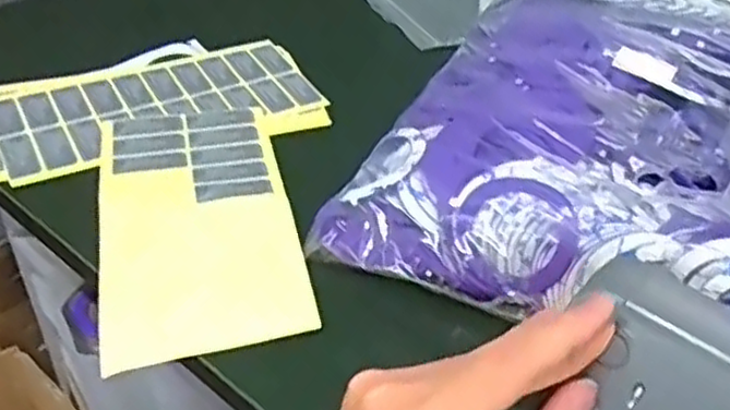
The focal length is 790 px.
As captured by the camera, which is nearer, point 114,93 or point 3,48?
point 114,93

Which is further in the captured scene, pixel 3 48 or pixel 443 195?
pixel 3 48

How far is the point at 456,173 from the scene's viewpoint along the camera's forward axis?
0.421 m

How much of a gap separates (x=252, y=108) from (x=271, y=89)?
30 mm

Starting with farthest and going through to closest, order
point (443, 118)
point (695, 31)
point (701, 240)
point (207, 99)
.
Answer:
point (207, 99) → point (695, 31) → point (443, 118) → point (701, 240)

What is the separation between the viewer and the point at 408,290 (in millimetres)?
441

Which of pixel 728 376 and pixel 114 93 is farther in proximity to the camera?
pixel 114 93

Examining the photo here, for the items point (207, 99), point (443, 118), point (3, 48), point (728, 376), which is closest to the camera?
point (728, 376)

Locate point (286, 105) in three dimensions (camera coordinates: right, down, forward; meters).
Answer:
(-0.056, -0.071, 0.560)

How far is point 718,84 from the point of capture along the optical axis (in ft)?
1.598

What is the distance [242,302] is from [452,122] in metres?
0.213

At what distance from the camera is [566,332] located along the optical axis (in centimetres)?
27.6

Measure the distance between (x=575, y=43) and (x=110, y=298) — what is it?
33.7 cm

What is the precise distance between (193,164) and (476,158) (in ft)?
0.595

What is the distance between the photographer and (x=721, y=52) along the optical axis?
1.643 feet

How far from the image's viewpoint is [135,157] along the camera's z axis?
0.497 meters

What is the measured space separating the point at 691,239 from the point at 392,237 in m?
0.145

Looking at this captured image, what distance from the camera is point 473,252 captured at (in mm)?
395

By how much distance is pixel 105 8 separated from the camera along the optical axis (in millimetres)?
727

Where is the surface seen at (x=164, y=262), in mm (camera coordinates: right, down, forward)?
(-130, 37, 515)

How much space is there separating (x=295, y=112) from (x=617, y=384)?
318 millimetres

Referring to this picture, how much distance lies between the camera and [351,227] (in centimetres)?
42.3

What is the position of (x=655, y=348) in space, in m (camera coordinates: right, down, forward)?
(0.107, 0.053, 0.292)
